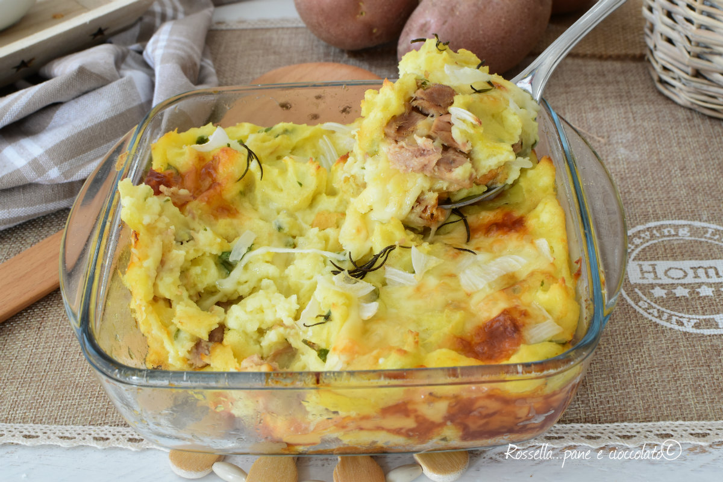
**Question:** what is distance of the rosemary sprig at (366,265) to the camera
**Answer:** 0.438 m.

**Question:** The glass baking dish at (325,393) vs point (683,212), which is nearer the lens?
**Answer:** The glass baking dish at (325,393).

**Question:** I want to know how far the glass dish rim at (343,374) is from the tuna chunk at (414,155).
**Answer:** 0.113 m.

**Question:** Find the depth of the glass dish rim at (343,374).
**Answer:** 0.379 m.

